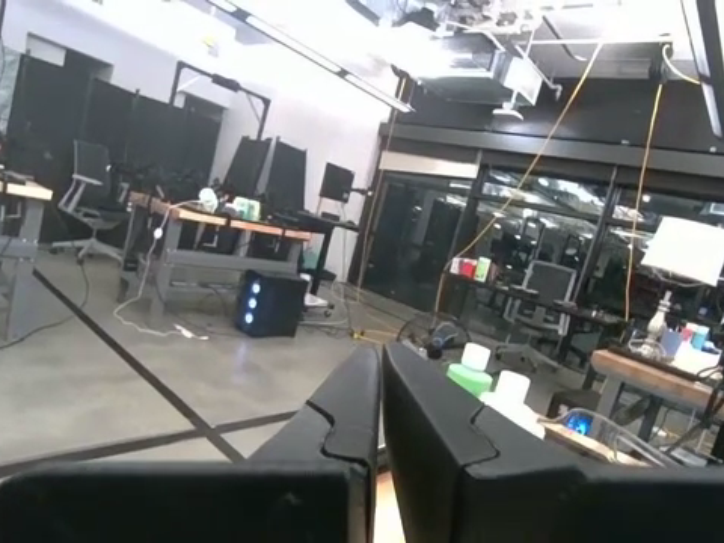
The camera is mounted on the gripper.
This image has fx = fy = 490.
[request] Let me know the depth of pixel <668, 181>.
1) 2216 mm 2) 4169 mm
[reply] 2
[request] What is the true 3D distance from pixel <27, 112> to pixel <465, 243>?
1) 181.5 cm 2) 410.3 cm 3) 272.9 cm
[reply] 2
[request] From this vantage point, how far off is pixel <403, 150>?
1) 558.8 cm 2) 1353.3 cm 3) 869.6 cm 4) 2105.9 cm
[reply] 1
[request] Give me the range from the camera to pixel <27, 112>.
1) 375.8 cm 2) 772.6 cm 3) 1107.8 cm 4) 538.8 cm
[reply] 1
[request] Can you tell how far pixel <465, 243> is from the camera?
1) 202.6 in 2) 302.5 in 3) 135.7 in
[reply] 1
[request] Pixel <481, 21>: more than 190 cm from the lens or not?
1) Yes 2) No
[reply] 1
